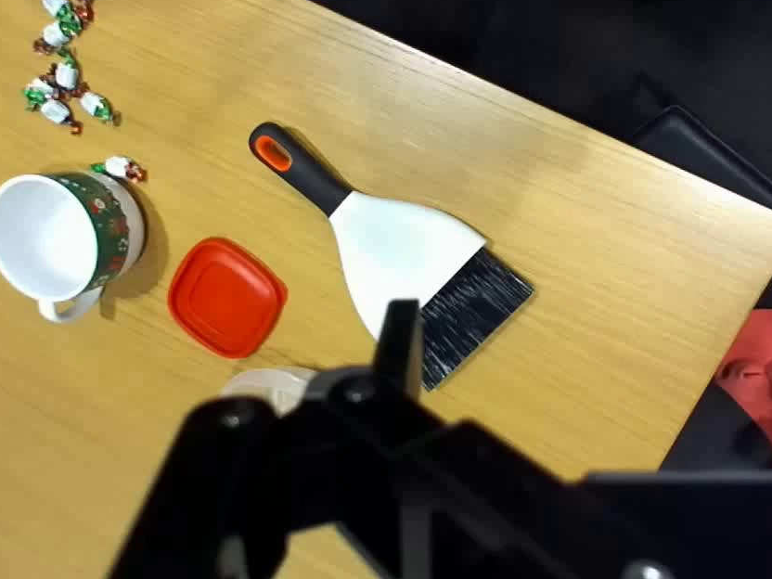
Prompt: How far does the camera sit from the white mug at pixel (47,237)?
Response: 69.1 centimetres

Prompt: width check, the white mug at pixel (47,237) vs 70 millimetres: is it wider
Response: Yes

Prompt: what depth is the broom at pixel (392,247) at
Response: 64.9 centimetres

